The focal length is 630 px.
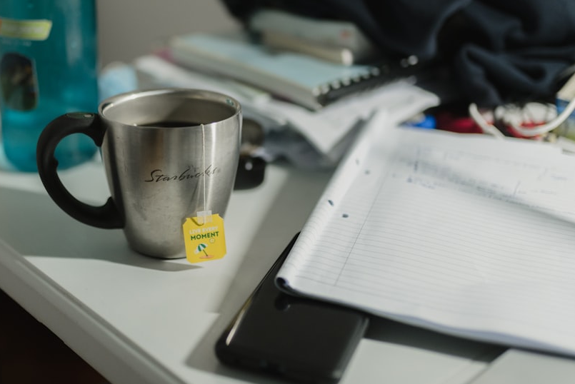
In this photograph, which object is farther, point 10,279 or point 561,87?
point 561,87

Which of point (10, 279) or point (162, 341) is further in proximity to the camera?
point (10, 279)

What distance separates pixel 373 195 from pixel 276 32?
0.33 metres

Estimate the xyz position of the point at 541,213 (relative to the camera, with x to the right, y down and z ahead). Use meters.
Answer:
(0.18, 0.02, 0.45)

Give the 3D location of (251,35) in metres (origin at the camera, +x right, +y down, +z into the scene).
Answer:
(-0.05, -0.20, 0.79)

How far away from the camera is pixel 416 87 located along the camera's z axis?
69cm

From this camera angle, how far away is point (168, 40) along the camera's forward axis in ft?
2.98

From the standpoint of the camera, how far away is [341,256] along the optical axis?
400mm

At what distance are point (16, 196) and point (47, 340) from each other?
1.99ft

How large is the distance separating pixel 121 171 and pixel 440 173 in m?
0.25

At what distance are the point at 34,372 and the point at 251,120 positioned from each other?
0.69m

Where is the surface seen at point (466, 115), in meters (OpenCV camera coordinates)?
(0.19, -0.08, 0.68)

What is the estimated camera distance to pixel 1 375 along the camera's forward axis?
3.39ft

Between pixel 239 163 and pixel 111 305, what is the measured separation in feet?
0.63

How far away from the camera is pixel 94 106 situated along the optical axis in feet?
1.95

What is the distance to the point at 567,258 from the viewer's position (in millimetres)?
406

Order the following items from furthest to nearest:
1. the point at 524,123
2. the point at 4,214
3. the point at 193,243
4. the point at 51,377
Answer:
the point at 51,377, the point at 524,123, the point at 4,214, the point at 193,243

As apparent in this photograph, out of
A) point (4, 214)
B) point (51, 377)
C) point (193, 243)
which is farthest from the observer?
point (51, 377)

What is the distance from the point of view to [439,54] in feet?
2.38

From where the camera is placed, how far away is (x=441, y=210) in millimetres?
457

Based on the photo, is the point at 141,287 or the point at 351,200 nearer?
the point at 141,287

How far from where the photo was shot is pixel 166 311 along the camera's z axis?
1.23ft

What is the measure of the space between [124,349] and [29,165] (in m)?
0.29
